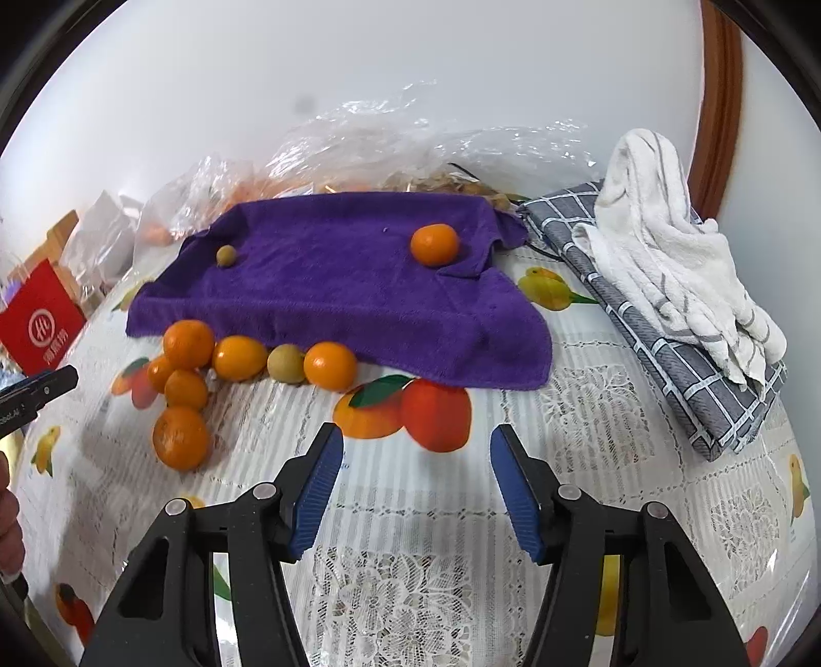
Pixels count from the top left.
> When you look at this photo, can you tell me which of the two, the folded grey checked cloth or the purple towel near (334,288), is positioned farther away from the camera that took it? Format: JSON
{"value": "purple towel"}
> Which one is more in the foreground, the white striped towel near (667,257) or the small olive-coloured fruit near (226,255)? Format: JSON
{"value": "white striped towel"}
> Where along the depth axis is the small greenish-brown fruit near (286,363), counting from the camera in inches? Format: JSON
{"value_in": 7.4}
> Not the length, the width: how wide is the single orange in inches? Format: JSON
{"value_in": 1.8}
